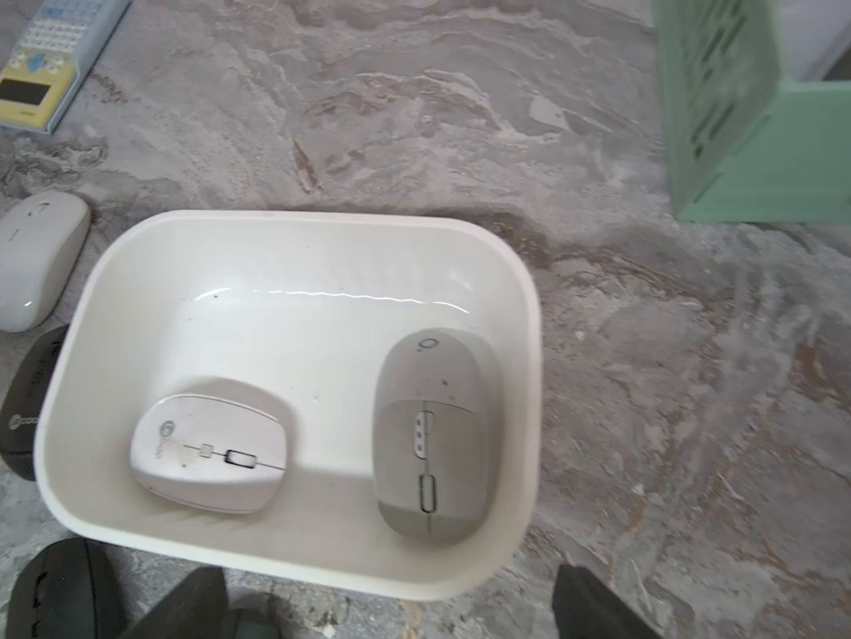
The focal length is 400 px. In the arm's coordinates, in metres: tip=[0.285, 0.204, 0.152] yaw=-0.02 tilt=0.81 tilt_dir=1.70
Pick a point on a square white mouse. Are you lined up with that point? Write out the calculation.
Square white mouse: pixel (210, 444)
Where the gripper would land, going straight down: (429, 546)
Error right in the picture ≈ -0.125 m
Error up in the picture ≈ 0.049 m
Picture right, in the arm's axes = (cos(yaw), sin(yaw)) = (cos(-0.02), sin(-0.02)) = (1.000, -0.020)
Picture up, in the arm's axes = (-sin(yaw), cos(yaw)) = (0.020, 1.000)
Move = error right · picture right + error up · picture up = -0.125 · (1.000, -0.020) + 0.049 · (0.020, 1.000) = (-0.124, 0.052) m
Goal = tip + move = (0.285, 0.204) + (-0.124, 0.052) = (0.161, 0.256) m
Length of the move = √((-0.124)² + 0.052²) = 0.134 m
Lined up (within 0.02 m)? 0.134 ≥ 0.02, so no
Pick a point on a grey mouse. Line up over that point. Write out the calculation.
Grey mouse: pixel (429, 438)
Where the gripper would land, going straight down: (429, 546)
Error right in the picture ≈ 0.001 m
Error up in the picture ≈ 0.048 m
Picture right, in the arm's axes = (cos(yaw), sin(yaw)) = (cos(-0.02), sin(-0.02)) = (1.000, -0.020)
Picture up, in the arm's axes = (-sin(yaw), cos(yaw)) = (0.020, 1.000)
Move = error right · picture right + error up · picture up = 0.001 · (1.000, -0.020) + 0.048 · (0.020, 1.000) = (0.002, 0.048) m
Goal = tip + move = (0.285, 0.204) + (0.002, 0.048) = (0.287, 0.252) m
Length of the move = √(0.002² + 0.048²) = 0.048 m
Lined up to begin with (within 0.02 m)? 0.048 ≥ 0.02, so no
